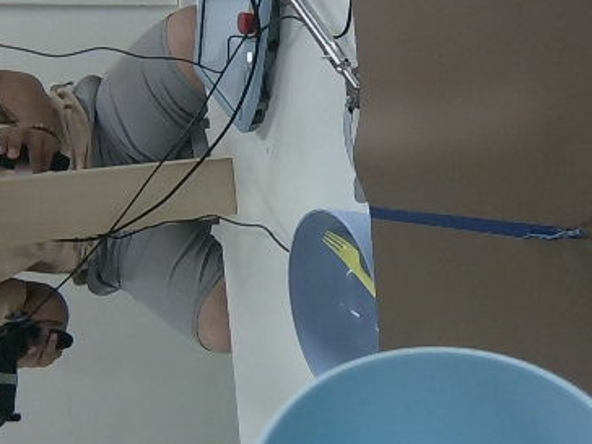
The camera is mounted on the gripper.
range to point (256, 327)	120 centimetres.
point (52, 96) z distance from camera	159 centimetres.
point (231, 282) z-depth	127 centimetres.
